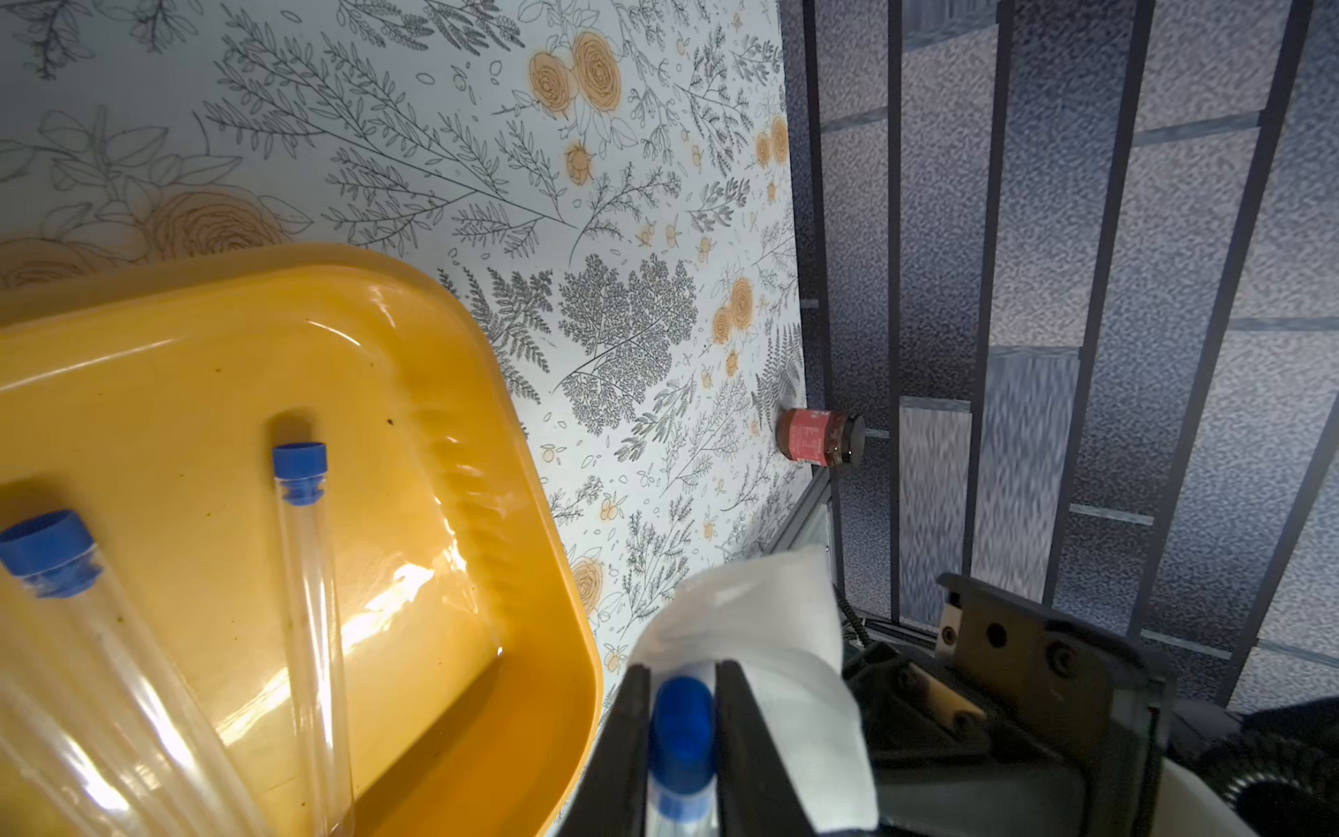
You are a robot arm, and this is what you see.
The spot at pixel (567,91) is 0mm above the tabletop.
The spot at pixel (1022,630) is 229mm above the tabletop.
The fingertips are 172mm off the tabletop.
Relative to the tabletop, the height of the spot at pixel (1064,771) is 239mm.
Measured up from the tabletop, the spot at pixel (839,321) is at 25mm.
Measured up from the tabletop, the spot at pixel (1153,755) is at 258mm.
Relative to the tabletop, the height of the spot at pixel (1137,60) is 274mm.
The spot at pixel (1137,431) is 320mm above the tabletop.
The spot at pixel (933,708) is 210mm above the tabletop.
